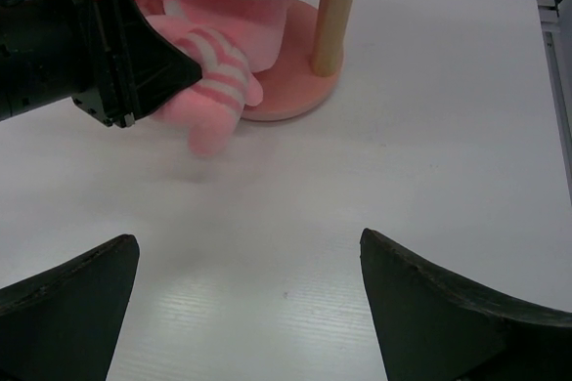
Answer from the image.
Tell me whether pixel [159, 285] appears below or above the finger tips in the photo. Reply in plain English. In the photo, pixel [159, 285] is below the finger tips.
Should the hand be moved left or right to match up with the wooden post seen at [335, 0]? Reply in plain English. Measured against the claw, the wooden post seen at [335, 0] lies right.
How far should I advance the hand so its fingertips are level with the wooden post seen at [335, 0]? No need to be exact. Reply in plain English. Along the gripper's pointing direction, the wooden post seen at [335, 0] lies ahead of the fingertips by 27 centimeters.
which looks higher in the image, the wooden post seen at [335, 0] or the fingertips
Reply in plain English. The wooden post seen at [335, 0] is higher in the image.
